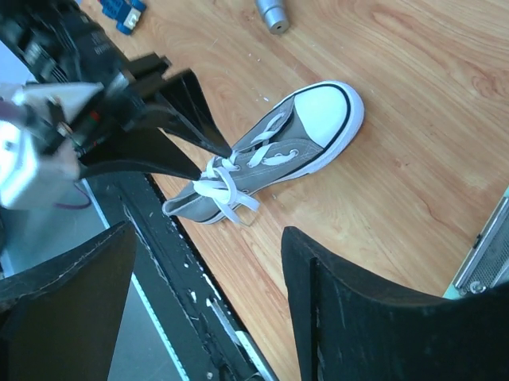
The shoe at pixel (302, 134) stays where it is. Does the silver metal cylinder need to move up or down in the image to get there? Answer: down
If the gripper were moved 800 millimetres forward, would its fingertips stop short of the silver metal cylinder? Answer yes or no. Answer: no
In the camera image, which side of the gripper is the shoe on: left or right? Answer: right
